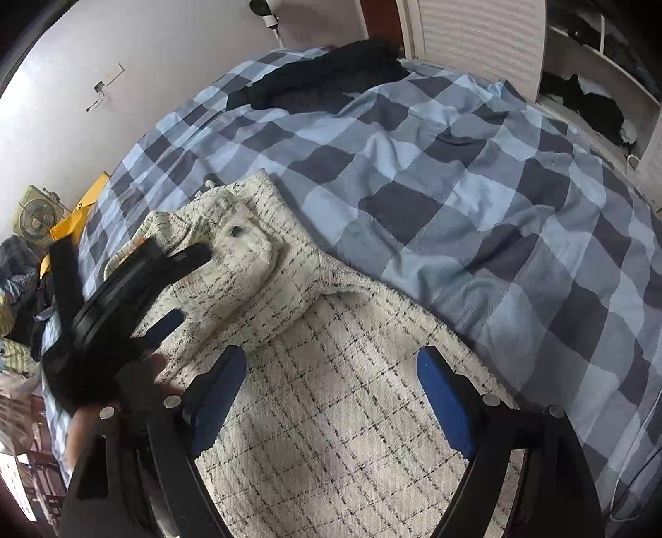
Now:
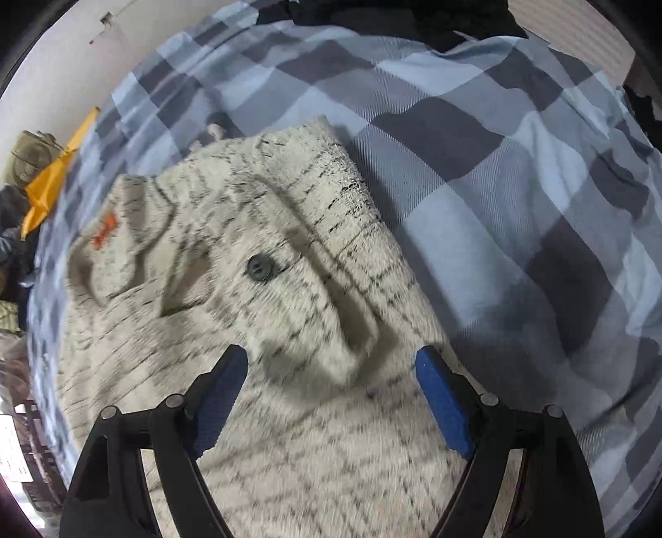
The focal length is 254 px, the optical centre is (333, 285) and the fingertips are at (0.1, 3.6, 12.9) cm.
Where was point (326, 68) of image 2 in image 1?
[268, 140]
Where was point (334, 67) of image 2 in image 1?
[273, 139]
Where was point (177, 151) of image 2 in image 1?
[187, 198]
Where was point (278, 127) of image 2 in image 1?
[243, 178]
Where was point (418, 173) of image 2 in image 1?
[307, 185]
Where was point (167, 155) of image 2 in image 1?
[180, 201]
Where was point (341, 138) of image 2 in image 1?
[273, 179]
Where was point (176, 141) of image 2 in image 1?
[185, 192]
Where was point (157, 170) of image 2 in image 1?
[174, 209]
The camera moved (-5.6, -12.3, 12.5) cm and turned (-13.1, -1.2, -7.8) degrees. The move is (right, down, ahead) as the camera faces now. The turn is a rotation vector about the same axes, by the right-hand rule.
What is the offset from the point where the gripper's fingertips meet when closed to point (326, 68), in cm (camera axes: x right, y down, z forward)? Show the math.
Match in image 1: (268, 140)
Lens distortion: too large to triangulate
Depth: about 16.9 cm
Right of the camera: about -0.6 cm
Down from the camera: about -19.9 cm
From the fingertips = (right, down, depth) - fingertips = (-0.6, -19.9, 16.9) - (0.1, 3.6, 12.9) = (-0.7, -23.5, 4.0) cm
Between the fingers? no
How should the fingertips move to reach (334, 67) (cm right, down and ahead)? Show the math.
Match in image 1: (273, 139)
Lens distortion: too large to triangulate
Depth: about 16.7 cm
Right of the camera: about 0.1 cm
Down from the camera: about -19.8 cm
From the fingertips = (right, down, depth) - fingertips = (0.1, -19.8, 16.7) - (0.1, 3.6, 12.9) = (0.0, -23.4, 3.8) cm
Between the fingers? no
